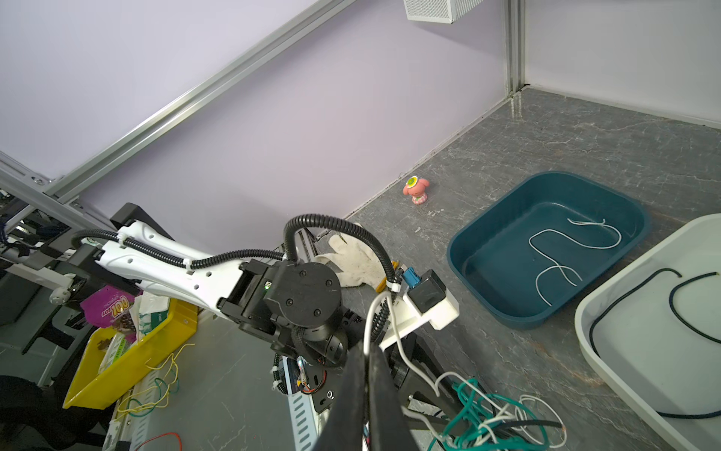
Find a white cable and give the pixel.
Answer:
(398,339)

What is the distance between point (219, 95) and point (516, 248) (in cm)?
60.4

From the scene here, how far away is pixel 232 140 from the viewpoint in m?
0.531

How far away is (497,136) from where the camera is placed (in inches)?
24.55

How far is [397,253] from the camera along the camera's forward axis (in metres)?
0.539

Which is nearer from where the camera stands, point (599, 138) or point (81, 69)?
point (81, 69)

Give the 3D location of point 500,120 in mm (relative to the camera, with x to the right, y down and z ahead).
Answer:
(351, -233, 656)

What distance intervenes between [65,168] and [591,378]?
2.857 feet

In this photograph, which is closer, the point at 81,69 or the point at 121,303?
the point at 81,69

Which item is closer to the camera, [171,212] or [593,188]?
[593,188]

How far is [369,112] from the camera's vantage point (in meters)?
0.615

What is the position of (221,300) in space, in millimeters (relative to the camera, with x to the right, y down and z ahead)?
(-163, 90, 288)

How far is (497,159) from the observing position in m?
0.579

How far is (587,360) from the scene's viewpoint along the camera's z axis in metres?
0.306

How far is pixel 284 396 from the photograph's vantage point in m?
0.455

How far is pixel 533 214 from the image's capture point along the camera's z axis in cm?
45.7

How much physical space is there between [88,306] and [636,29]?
1.313 meters

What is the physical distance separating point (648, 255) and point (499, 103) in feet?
1.924
